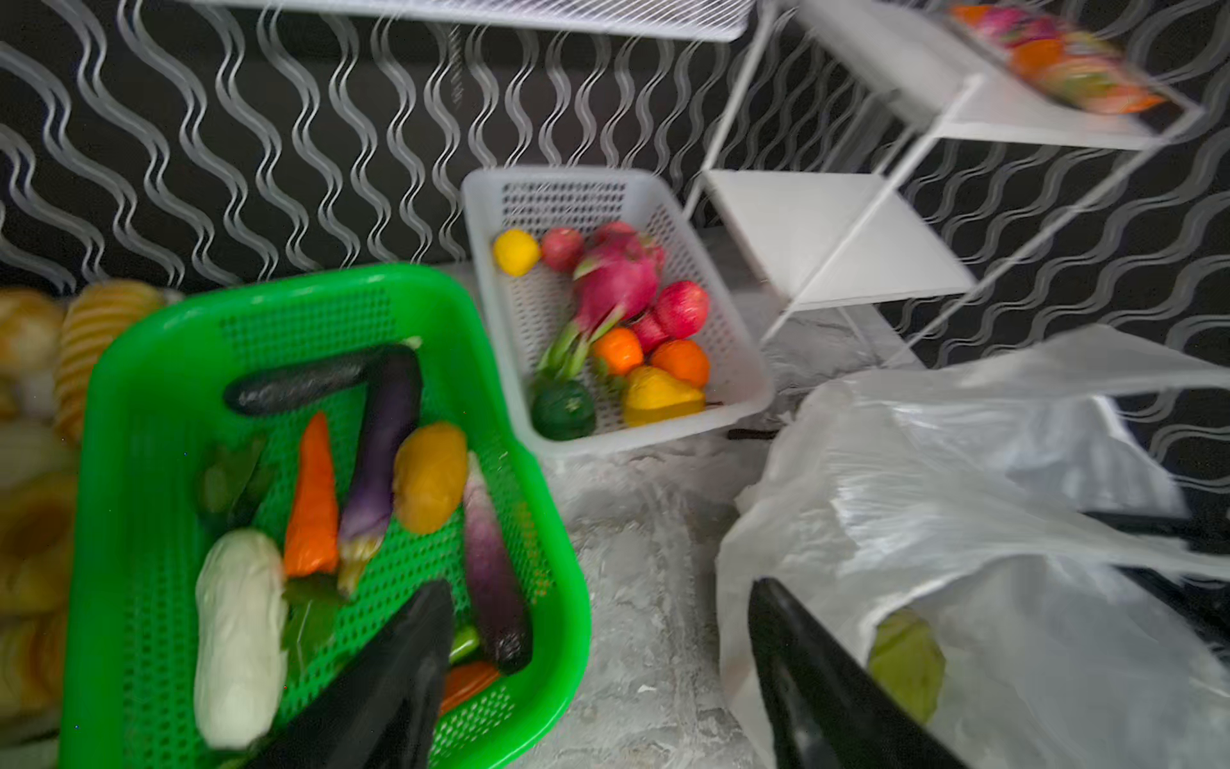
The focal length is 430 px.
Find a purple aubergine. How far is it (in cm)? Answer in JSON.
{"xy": [382, 453], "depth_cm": 36.8}
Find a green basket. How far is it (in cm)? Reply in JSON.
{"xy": [334, 286], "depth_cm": 38.7}
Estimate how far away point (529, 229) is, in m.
0.57
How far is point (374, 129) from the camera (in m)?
0.43
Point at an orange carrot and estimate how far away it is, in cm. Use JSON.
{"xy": [312, 498], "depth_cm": 34.3}
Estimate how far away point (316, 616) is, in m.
0.31
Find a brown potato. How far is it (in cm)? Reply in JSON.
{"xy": [430, 475], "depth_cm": 34.8}
